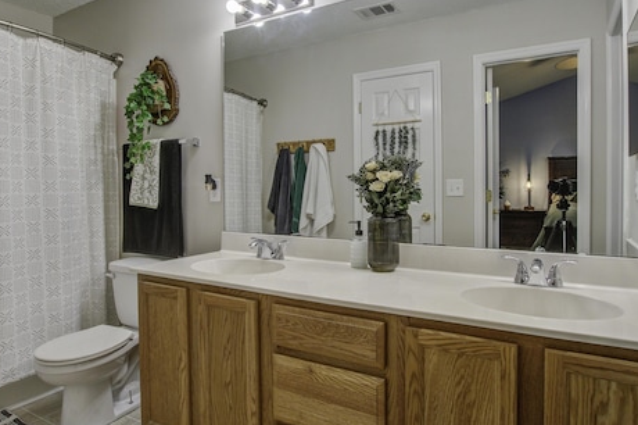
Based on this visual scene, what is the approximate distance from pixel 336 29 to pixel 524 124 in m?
0.96

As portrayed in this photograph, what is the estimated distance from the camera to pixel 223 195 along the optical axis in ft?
7.87

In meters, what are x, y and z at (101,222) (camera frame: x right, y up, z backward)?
(-1.36, -0.06, -2.74)

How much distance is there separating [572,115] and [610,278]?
0.58m

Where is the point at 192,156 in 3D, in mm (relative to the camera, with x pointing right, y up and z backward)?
(-725, 326, -2476)

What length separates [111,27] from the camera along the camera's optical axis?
9.17ft

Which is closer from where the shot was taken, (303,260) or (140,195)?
(303,260)

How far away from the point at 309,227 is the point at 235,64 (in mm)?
966

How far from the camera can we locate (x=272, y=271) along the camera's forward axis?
201 cm

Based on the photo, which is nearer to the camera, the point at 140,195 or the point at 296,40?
the point at 296,40

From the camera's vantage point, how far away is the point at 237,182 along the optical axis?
234 cm

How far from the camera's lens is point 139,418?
234 cm

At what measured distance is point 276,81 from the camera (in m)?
2.18

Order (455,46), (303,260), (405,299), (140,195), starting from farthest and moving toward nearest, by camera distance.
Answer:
(140,195) > (303,260) > (455,46) > (405,299)

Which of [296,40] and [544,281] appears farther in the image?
[296,40]

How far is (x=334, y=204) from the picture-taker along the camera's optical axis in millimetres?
2032

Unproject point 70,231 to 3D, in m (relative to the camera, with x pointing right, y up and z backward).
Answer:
(-1.45, -0.11, -2.57)

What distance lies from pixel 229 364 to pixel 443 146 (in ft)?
3.90

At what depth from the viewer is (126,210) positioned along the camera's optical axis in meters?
2.73

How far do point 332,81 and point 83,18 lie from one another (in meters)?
2.03

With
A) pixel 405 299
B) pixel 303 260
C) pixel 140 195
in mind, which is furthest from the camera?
pixel 140 195

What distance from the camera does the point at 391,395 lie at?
1.28m

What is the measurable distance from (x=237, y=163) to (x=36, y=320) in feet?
4.62
